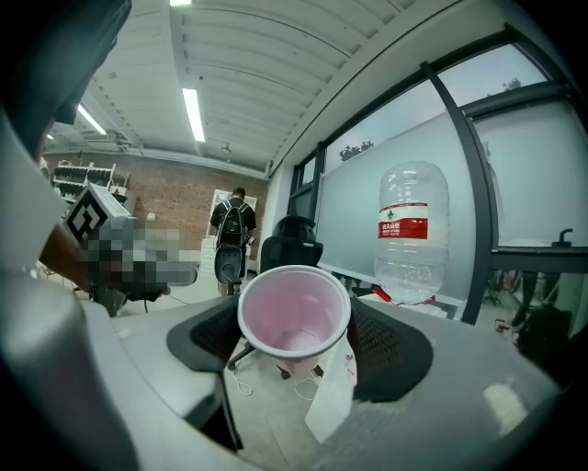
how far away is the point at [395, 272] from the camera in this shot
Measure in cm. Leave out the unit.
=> 34.0
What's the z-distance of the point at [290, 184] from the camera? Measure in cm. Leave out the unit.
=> 262.5
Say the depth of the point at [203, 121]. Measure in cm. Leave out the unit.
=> 173.4
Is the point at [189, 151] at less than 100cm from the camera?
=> no
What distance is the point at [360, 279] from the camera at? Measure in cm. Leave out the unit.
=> 103.0
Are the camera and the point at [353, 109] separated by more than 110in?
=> no
